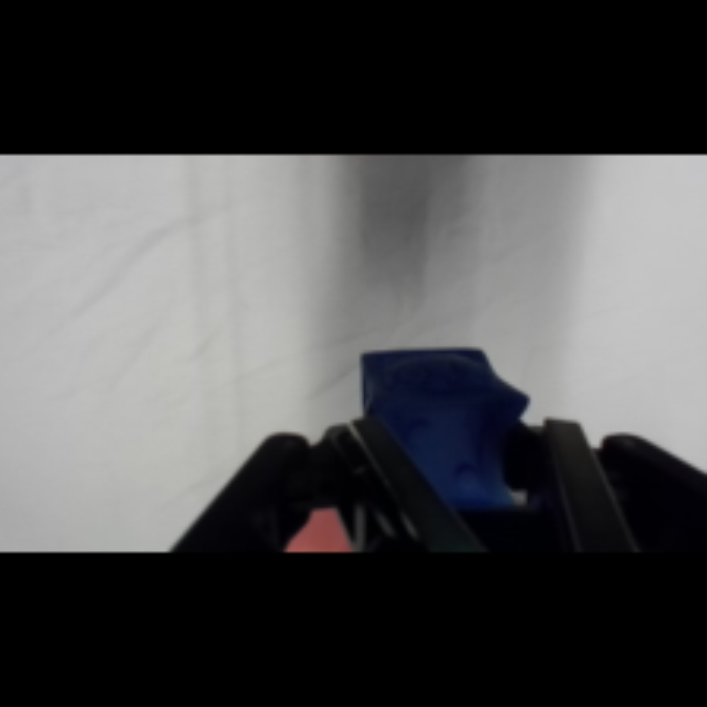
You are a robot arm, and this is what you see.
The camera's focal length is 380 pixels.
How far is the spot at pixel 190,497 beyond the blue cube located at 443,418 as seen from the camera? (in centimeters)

31.5 cm

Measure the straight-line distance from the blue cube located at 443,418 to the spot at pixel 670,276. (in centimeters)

39.6 cm

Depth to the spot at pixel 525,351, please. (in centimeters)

40.0 cm

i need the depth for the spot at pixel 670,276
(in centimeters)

38.1 cm

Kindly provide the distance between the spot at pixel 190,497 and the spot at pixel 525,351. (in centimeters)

40.7 cm

